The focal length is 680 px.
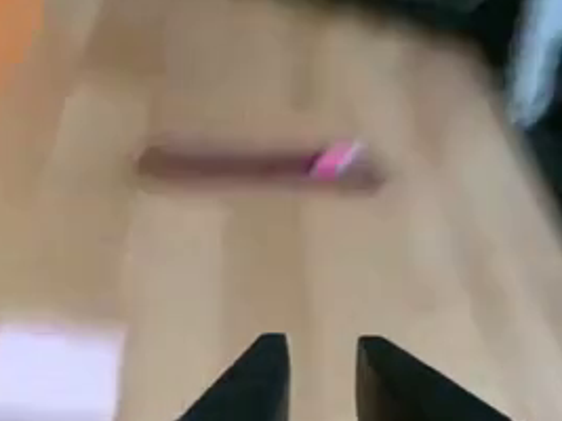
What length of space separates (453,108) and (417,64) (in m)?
0.061

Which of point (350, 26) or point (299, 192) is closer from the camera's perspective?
point (299, 192)

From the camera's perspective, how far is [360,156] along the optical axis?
17.12 inches

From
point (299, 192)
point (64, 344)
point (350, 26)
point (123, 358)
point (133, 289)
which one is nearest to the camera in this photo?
point (64, 344)

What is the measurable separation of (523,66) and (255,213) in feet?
1.078

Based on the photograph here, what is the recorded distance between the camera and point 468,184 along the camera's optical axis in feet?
1.503

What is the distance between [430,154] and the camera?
1.540 feet

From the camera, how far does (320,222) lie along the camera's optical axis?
14.59 inches

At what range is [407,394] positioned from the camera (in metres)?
0.081

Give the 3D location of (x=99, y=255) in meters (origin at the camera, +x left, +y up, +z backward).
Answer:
(0.080, -0.020, -0.295)

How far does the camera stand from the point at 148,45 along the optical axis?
0.447 m

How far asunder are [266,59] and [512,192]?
0.192 m

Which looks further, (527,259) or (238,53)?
(238,53)

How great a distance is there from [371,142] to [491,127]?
0.132m

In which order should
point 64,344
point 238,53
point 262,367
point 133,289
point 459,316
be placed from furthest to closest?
1. point 238,53
2. point 459,316
3. point 133,289
4. point 64,344
5. point 262,367

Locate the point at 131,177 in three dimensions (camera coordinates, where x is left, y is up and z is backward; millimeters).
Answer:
(76, 16, -343)

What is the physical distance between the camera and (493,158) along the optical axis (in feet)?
1.629

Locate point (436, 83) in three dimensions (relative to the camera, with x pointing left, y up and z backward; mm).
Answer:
(-124, 101, -561)

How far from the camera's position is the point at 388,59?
0.564 metres

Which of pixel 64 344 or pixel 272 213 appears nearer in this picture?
pixel 64 344

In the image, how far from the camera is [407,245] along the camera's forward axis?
383mm

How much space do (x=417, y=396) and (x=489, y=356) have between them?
27.5 cm

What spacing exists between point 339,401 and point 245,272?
0.076 metres
